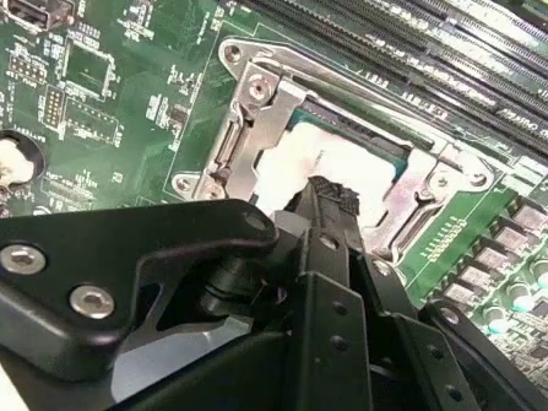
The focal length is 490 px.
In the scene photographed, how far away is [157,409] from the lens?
6.3 centimetres

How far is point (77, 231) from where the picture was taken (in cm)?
8.1

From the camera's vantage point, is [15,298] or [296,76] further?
[296,76]

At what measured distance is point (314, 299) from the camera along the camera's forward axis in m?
0.089

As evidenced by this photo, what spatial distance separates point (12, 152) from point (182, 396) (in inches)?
6.31

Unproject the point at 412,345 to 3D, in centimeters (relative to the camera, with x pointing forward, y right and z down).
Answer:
(9.0, 2.6, 2.7)

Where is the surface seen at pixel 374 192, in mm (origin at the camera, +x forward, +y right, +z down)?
(171, 35, -5)

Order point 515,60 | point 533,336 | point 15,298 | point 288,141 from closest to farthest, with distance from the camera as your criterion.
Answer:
point 15,298 < point 515,60 < point 288,141 < point 533,336

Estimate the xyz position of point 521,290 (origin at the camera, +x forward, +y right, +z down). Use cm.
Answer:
(18.5, 9.7, 3.3)

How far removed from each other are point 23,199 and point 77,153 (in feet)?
0.129

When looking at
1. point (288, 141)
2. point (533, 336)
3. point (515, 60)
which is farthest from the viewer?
point (533, 336)

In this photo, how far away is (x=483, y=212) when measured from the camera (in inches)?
6.89

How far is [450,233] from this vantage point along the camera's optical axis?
7.16 inches

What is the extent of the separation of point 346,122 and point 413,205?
39 millimetres

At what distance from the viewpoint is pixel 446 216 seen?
17.9 centimetres

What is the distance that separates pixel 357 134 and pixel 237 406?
0.113m

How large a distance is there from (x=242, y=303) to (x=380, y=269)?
3.8 cm

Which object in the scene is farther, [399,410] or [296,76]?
[296,76]

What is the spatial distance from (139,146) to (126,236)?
0.108 m

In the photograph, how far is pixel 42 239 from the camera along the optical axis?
0.076m

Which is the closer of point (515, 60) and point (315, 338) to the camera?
point (315, 338)

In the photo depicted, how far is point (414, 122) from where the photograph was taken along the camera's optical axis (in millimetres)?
160

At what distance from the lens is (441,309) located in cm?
11.7
